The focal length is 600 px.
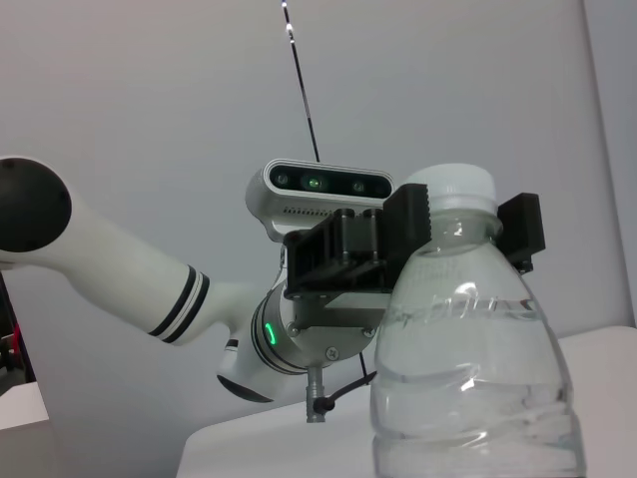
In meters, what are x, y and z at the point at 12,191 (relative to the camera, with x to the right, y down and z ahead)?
(-0.191, -0.030, 0.383)

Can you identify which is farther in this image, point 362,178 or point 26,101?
point 26,101

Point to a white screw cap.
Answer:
(445, 191)

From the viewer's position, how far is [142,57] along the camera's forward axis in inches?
27.14

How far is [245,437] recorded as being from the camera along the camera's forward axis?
72.4 cm

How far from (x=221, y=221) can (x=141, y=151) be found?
0.121 m

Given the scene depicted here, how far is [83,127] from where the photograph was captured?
693 mm

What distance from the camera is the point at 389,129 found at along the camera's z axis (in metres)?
0.743

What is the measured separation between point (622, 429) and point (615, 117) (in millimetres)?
364

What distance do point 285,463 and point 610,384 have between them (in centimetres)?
36.0

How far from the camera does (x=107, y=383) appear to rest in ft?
2.450

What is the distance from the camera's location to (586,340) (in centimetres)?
78.1

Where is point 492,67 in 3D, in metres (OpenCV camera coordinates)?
(0.213, -0.210, 0.743)

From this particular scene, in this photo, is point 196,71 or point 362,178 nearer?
point 362,178

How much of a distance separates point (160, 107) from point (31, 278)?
248mm

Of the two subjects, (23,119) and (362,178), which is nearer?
(362,178)

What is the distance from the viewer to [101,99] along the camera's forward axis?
690 mm

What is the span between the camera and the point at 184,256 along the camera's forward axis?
0.735 metres
